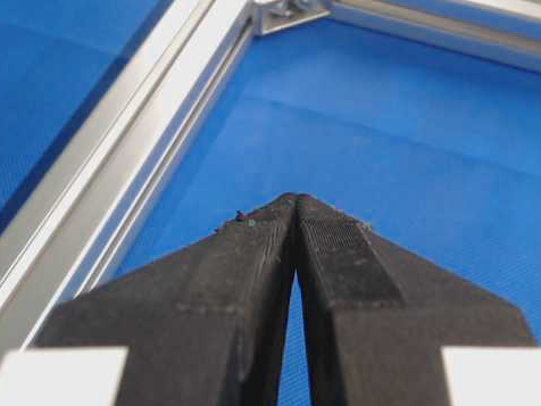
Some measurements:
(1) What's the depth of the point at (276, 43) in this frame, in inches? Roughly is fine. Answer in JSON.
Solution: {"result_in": 12}
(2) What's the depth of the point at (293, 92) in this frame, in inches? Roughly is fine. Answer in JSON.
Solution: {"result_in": 11}
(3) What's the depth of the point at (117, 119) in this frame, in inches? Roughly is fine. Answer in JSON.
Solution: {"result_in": 9}
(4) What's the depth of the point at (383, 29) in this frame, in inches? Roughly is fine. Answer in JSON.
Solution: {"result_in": 12}
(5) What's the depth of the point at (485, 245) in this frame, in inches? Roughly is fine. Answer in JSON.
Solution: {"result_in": 9}
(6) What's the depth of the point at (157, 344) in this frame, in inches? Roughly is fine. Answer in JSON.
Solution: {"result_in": 3}
